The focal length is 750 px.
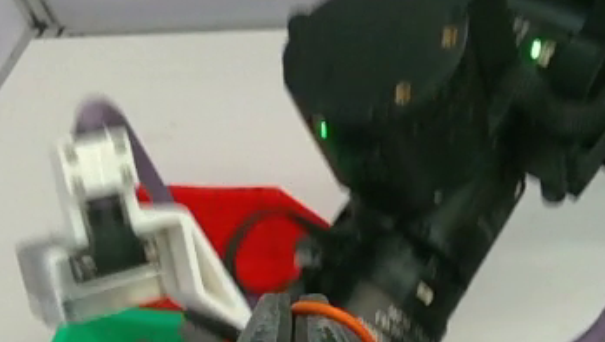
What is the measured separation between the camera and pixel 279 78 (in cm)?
82.1

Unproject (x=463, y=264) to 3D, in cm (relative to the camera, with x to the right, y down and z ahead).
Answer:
(5.7, 3.4, 26.6)

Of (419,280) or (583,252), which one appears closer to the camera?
(419,280)

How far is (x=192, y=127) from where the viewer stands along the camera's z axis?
2.614ft

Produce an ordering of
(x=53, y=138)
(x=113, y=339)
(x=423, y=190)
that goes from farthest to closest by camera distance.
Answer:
(x=53, y=138), (x=113, y=339), (x=423, y=190)

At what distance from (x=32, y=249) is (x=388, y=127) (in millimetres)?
110

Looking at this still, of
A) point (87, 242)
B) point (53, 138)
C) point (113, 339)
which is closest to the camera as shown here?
point (87, 242)

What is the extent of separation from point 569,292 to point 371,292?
37.9 centimetres

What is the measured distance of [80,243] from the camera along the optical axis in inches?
8.31

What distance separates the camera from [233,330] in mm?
237

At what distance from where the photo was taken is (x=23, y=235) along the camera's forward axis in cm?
74.1

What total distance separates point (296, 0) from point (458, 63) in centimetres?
75.7

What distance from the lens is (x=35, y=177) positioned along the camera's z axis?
793 mm

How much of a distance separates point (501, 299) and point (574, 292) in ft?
0.18

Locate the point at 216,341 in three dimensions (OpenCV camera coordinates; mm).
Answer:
(-28, 56, 243)

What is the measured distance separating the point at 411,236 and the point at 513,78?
6.4 cm

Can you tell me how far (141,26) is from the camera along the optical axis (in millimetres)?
1016

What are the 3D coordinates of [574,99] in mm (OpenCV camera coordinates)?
(98, -25, 271)

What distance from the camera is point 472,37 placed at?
220 mm

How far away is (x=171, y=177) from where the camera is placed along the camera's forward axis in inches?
29.62

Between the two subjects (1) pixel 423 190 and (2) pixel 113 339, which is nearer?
(1) pixel 423 190

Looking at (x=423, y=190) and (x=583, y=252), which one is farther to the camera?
(x=583, y=252)

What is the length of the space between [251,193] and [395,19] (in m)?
0.40
